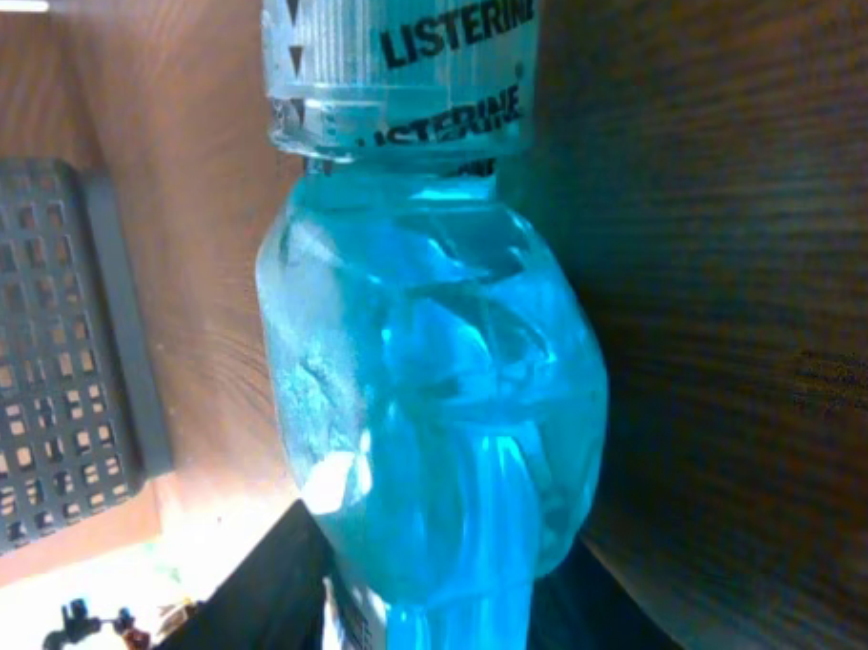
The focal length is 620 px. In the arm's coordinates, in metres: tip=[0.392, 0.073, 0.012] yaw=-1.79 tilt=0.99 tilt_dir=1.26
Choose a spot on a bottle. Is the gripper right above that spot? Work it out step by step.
Bottle: pixel (399, 40)
Spot straight below the gripper: (540, 478)
Offset right in the picture ≈ 0.006 m (measured parallel to the ground, though from here the point appears left of the landing spot)
Offset up in the picture ≈ 0.068 m
Picture right, in the arm's axes = (cos(yaw), sin(yaw)) = (cos(-1.79), sin(-1.79)) = (-0.217, -0.976)
Picture up, in the arm's axes = (-sin(yaw), cos(yaw)) = (0.976, -0.217)
Move = offset right × picture right + offset up × picture up = 0.006 × (-0.217, -0.976) + 0.068 × (0.976, -0.217) = (0.065, -0.021) m
Goal = tip + move = (0.392, 0.073) + (0.065, -0.021) = (0.457, 0.052) m
Distance to move = √(0.065² + (-0.021)²) = 0.068 m
Lined up (within 0.02 m)? 0.068 ≥ 0.02, so no
